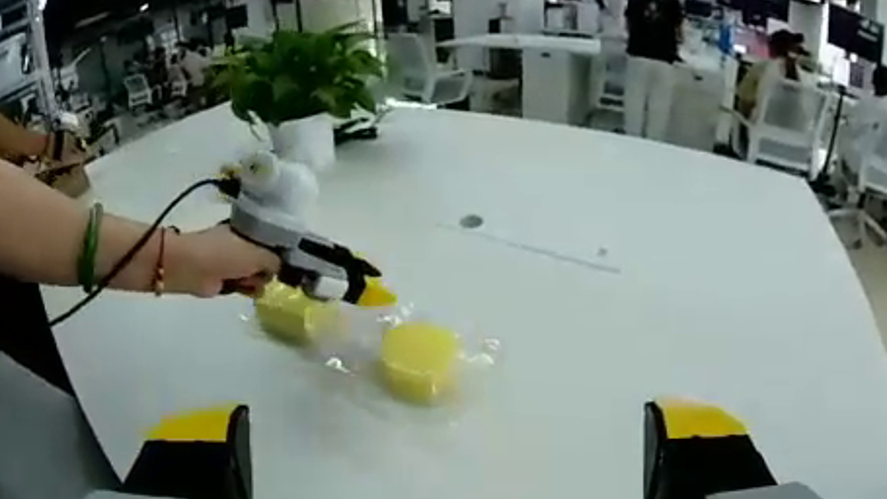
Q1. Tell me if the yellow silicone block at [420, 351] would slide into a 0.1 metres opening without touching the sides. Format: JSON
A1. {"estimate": true}

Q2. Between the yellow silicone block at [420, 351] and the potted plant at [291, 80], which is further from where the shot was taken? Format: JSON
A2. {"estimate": "potted plant"}

